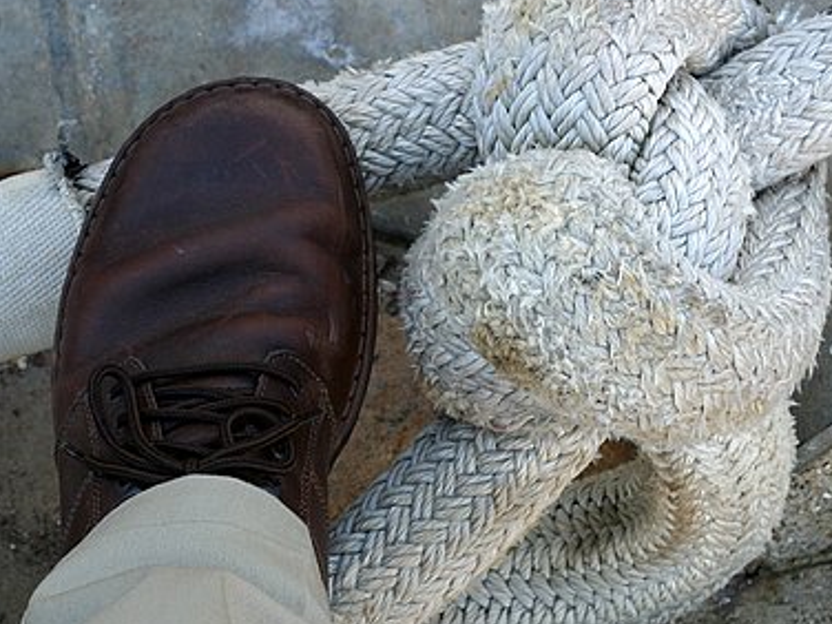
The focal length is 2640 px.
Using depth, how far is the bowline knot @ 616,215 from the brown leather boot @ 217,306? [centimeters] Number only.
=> 17
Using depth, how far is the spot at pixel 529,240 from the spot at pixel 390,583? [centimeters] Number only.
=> 16
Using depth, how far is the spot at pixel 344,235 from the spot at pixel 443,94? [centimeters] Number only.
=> 6
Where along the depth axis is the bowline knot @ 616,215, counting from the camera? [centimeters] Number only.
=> 87
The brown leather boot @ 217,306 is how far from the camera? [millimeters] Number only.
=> 954
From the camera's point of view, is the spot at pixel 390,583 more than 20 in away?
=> yes
